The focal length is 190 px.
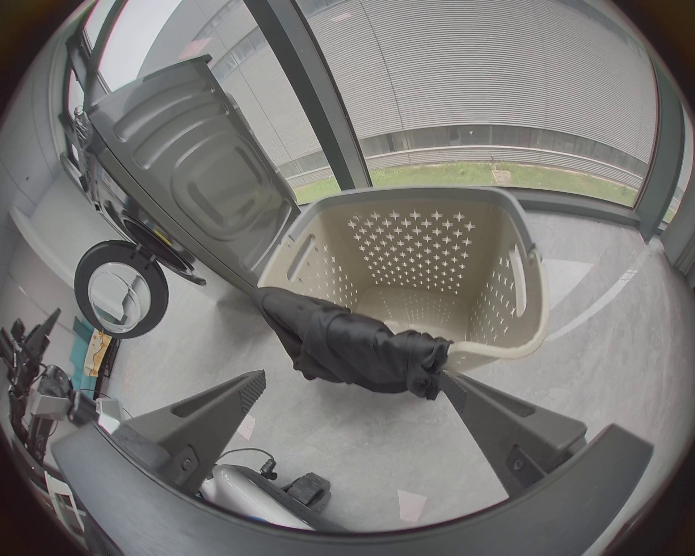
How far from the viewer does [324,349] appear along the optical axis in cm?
23.7

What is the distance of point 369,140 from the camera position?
650 millimetres

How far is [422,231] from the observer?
14.13 inches

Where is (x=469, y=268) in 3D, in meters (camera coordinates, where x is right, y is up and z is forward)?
(0.268, 0.021, 0.371)

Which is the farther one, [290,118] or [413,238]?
[290,118]

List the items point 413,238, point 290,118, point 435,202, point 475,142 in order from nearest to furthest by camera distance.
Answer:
point 435,202 < point 413,238 < point 475,142 < point 290,118

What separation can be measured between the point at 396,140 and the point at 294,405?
0.990 m

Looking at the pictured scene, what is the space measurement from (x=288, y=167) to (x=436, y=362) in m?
1.001

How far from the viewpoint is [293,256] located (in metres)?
0.352

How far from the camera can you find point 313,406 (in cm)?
47.3

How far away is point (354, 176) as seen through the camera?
0.674m

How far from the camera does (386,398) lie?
1.399 feet

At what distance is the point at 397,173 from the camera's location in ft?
2.414

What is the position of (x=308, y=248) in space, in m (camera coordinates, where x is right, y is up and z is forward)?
(-0.083, 0.062, 0.391)

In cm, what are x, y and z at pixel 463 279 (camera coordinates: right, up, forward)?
(27.9, -0.4, 41.0)

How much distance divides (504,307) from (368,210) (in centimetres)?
29.8

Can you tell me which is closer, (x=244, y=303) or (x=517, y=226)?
(x=517, y=226)

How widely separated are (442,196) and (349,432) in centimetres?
57.7

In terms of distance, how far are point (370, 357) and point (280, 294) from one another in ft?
0.492

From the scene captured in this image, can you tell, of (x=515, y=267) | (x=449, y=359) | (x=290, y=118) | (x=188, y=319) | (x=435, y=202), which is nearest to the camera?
(x=449, y=359)

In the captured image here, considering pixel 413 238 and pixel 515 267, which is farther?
pixel 413 238

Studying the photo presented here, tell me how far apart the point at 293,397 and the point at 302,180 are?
3.105ft

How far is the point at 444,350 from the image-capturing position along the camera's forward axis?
16.9cm
